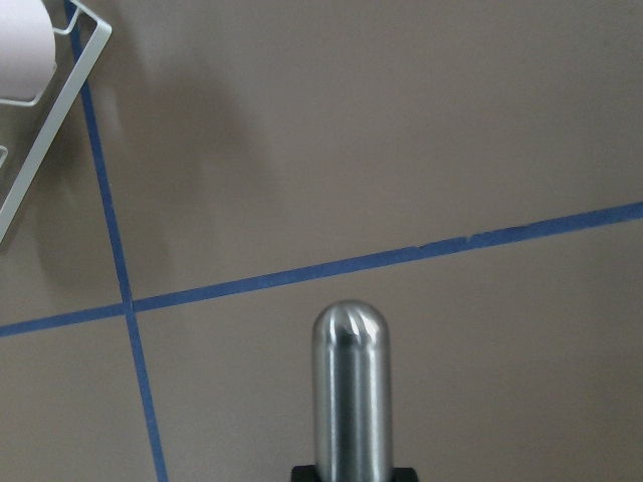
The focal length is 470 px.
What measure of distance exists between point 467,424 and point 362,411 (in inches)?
7.75

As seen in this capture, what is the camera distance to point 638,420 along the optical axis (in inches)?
10.85

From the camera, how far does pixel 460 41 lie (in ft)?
0.974

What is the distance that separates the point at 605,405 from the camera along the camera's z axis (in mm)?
280

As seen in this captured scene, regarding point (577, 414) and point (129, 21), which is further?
point (129, 21)

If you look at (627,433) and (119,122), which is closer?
(627,433)

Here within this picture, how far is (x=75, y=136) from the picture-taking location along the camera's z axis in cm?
38.4

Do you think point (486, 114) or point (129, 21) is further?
point (129, 21)

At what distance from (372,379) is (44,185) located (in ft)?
1.195

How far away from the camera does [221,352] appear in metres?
0.352

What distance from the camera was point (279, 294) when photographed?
33.8 centimetres

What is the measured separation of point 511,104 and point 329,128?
118 mm

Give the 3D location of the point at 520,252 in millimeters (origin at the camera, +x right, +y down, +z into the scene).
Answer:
(124, 5, 291)

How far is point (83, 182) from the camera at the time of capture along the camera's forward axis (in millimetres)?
383

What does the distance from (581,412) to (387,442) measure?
19.1cm

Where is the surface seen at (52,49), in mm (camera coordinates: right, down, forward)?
(-170, -123, 293)

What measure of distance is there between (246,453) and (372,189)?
0.215 meters

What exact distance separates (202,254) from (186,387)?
0.341 feet

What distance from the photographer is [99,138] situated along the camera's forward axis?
1.236 ft

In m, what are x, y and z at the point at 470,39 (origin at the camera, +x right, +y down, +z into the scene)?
(0.094, -0.129, 0.295)

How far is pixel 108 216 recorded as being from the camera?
378mm
